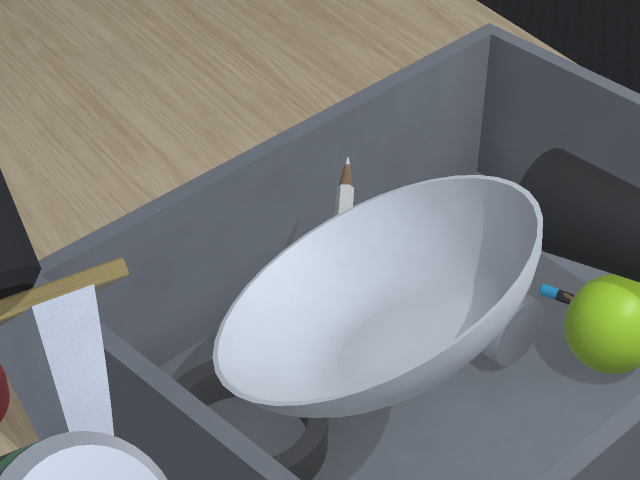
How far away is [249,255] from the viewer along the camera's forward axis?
869 mm

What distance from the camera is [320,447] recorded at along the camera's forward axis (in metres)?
0.779

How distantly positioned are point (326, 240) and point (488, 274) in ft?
0.350

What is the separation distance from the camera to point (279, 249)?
0.889 m

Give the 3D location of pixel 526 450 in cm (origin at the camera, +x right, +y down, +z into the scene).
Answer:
(12.1, 12.3, 80.4)

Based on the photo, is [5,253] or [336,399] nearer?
[5,253]

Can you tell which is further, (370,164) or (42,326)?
(370,164)

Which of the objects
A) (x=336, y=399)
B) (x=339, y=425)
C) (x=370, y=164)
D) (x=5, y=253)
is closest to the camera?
(x=5, y=253)

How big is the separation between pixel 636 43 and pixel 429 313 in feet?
7.456

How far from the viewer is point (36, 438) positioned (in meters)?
0.811

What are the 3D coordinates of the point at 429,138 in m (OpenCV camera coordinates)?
(0.076, -0.071, 0.957)

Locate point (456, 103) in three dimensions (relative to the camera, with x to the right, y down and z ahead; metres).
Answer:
(0.096, -0.096, 0.961)

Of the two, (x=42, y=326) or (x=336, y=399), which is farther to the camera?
(x=336, y=399)

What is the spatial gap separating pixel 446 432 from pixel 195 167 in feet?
1.053

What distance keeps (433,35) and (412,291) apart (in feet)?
1.547

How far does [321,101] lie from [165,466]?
46.5 cm

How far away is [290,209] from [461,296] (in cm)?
17.6

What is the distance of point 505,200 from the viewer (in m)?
0.738

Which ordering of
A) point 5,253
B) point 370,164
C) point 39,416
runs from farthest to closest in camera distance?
point 370,164 > point 39,416 > point 5,253

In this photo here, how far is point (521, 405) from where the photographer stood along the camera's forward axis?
2.732 ft

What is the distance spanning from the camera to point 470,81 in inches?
37.83

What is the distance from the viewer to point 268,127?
1.072m

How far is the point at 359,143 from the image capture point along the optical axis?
0.899 metres
